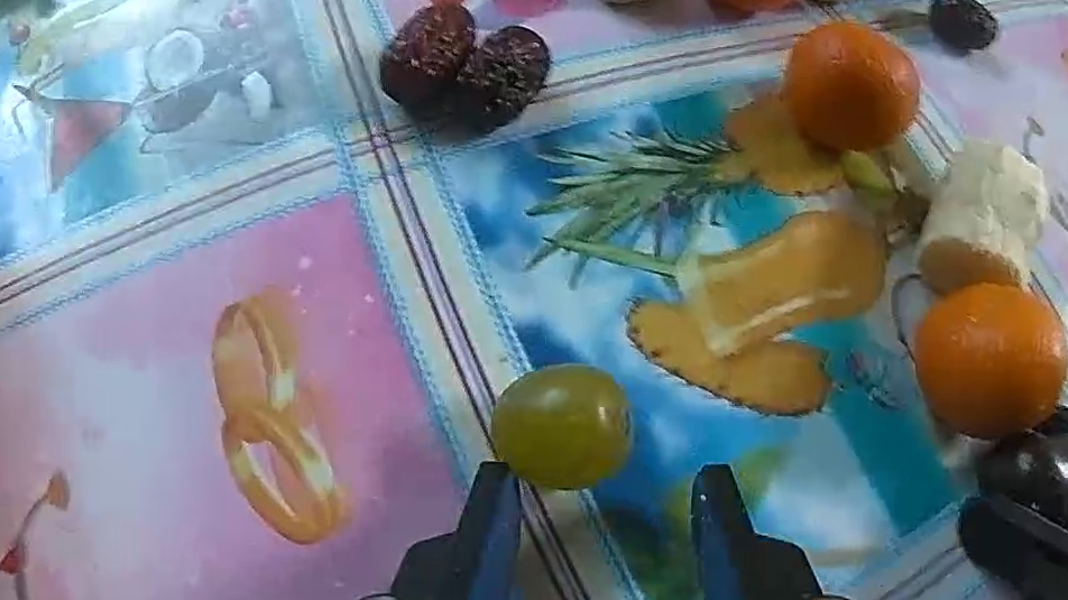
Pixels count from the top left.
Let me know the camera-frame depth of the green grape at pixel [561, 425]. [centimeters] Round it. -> 11
